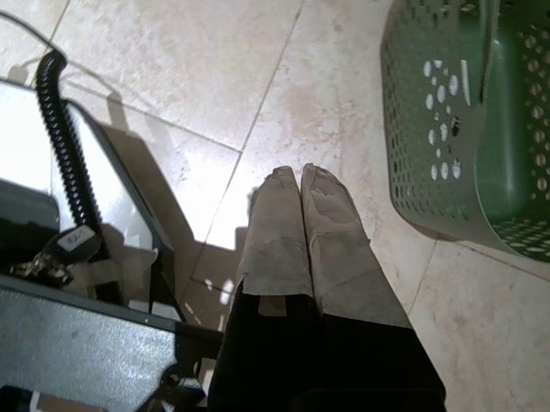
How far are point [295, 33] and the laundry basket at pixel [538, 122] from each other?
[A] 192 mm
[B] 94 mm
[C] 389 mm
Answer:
C
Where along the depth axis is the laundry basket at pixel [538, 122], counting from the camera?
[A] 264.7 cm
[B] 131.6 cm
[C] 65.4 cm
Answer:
C
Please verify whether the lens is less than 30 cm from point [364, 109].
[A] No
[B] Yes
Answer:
A
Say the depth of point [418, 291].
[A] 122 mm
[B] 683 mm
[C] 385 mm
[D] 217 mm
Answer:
B
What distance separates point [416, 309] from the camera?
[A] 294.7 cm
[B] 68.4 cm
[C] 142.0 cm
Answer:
B
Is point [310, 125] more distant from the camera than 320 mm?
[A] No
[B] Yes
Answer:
B
